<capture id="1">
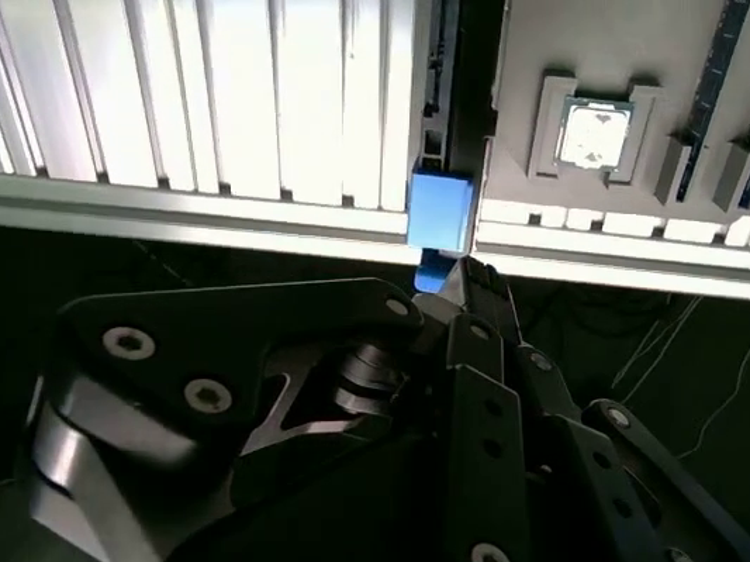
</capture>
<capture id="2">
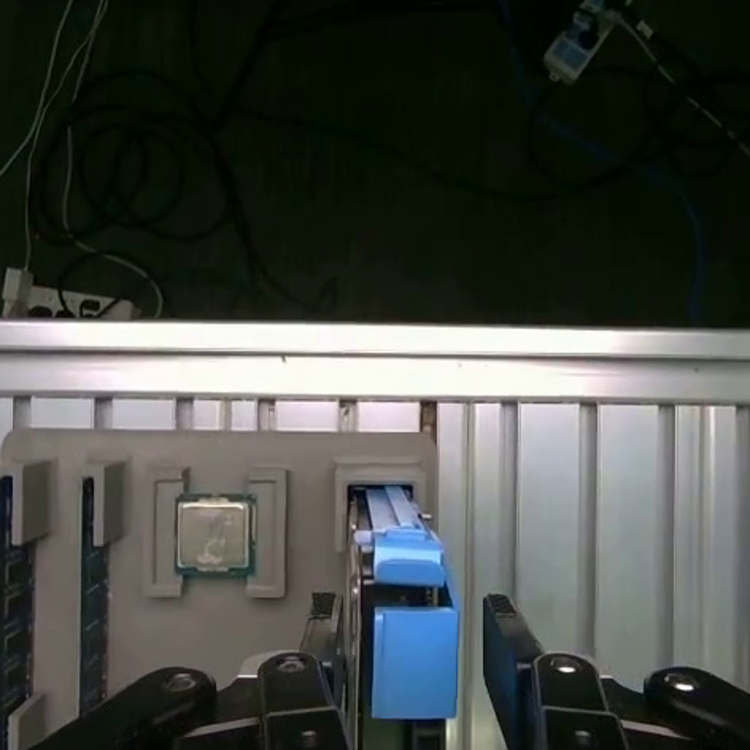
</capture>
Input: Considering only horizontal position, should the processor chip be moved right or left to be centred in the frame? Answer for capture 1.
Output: left
